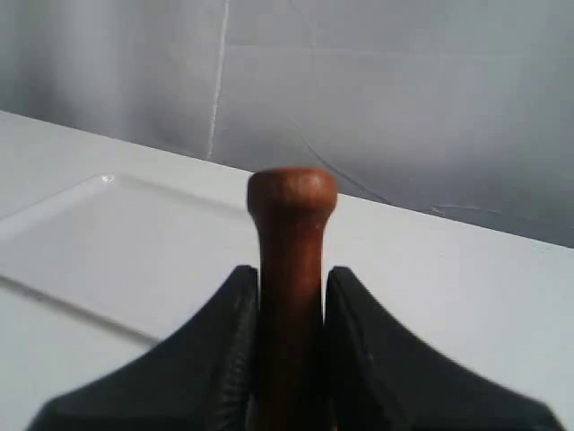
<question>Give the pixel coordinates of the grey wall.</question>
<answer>404,100</answer>
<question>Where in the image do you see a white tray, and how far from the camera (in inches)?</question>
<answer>108,252, 16in</answer>
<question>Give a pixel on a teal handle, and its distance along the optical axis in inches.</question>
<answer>not in the image</answer>
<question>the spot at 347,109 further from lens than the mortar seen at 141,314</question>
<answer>not in frame</answer>
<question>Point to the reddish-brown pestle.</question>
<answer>291,243</answer>
